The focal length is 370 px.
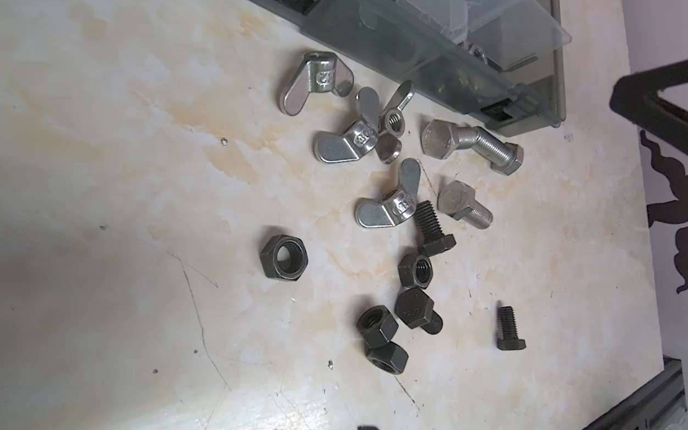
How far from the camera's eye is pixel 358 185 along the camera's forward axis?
22.8 centimetres

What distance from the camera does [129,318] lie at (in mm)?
139

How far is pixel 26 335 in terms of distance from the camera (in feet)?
0.39

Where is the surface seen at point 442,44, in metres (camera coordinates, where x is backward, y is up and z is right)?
(-0.223, 0.089, 0.055)

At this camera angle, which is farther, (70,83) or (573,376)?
(573,376)

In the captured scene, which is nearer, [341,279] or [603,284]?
[341,279]

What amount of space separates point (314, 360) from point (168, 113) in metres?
0.13

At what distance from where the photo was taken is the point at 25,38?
5.21 inches

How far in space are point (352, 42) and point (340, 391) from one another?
0.606ft

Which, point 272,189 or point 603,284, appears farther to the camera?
point 603,284

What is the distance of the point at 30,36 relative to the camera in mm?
133

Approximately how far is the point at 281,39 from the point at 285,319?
0.462 ft

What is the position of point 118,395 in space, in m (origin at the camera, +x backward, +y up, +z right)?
(-0.132, -0.066, -0.088)

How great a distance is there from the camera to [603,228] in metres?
0.49

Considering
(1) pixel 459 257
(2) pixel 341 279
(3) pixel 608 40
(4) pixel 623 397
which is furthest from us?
(3) pixel 608 40

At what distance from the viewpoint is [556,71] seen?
0.33 meters

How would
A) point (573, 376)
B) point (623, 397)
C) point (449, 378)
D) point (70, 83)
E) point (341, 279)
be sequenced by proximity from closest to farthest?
point (70, 83)
point (341, 279)
point (449, 378)
point (573, 376)
point (623, 397)

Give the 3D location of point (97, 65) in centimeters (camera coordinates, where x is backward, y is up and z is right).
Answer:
(-14.6, 5.7, -10.0)

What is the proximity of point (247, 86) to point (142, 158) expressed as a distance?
0.06m

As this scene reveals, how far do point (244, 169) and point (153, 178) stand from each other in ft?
0.14

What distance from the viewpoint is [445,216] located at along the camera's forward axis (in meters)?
0.28

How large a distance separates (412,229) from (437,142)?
0.06m

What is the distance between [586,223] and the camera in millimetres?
453
